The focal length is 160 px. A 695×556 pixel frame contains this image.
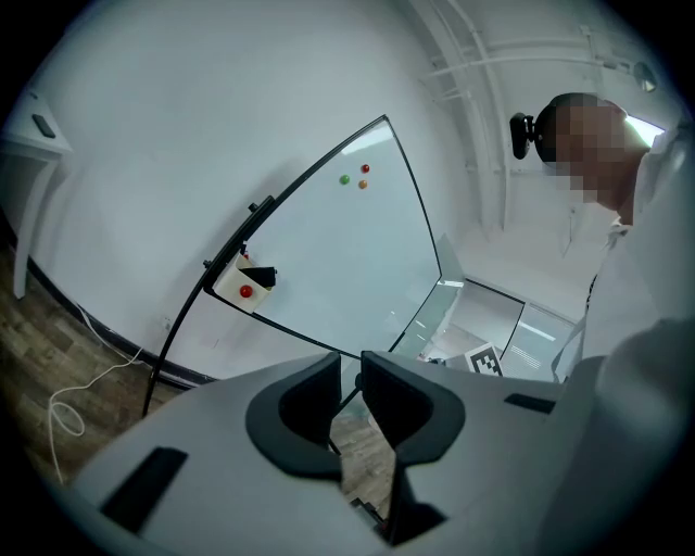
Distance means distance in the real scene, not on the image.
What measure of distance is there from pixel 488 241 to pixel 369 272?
2.454 meters

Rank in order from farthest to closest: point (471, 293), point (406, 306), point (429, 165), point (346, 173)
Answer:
point (471, 293)
point (429, 165)
point (406, 306)
point (346, 173)

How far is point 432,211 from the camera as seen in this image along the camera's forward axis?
4.898ft

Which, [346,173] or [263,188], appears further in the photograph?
[263,188]

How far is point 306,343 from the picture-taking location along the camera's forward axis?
1.144 meters

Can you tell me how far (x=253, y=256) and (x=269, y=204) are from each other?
0.510 feet

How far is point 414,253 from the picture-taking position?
89.6 cm

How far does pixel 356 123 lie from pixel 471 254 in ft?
7.529

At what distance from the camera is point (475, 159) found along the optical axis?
1524 mm

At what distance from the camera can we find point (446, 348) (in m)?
3.084

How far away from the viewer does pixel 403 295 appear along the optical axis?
977 mm

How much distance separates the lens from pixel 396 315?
1.019 metres

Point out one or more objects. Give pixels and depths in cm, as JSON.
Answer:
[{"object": "similar square marker", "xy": [485, 359], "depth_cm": 16.0}]

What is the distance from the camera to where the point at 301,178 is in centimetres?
43.4

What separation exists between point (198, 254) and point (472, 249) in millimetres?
2995

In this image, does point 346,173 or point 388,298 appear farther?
point 388,298

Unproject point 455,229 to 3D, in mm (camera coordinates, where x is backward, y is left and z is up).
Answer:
(-1932, -1452, 614)

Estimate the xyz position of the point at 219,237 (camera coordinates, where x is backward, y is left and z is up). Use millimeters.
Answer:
(-633, 587, 175)
